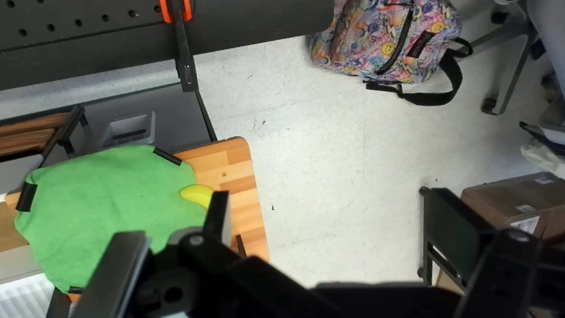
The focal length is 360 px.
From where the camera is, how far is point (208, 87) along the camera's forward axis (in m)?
1.11

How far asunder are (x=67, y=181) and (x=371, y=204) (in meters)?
1.18

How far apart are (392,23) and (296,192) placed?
2.195 feet

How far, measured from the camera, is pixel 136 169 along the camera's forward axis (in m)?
0.57

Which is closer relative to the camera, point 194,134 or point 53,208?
point 53,208

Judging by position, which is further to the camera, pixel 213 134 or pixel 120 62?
pixel 213 134

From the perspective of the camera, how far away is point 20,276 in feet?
2.01

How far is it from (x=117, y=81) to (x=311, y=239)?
933 millimetres

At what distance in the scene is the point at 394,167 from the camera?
1.44 m

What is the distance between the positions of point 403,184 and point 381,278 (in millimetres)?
506

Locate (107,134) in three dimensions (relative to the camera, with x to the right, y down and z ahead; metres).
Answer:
(-0.363, -0.050, 0.741)

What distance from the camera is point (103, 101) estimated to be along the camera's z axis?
97.7 cm

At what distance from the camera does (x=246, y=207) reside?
2.187ft

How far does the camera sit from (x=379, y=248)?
162.3cm

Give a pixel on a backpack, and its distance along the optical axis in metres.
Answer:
[387,38], 0.987 metres

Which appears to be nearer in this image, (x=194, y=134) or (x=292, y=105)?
(x=194, y=134)

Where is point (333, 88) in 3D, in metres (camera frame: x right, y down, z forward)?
(0.171, -0.234, 1.225)

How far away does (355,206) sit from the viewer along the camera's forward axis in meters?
1.48
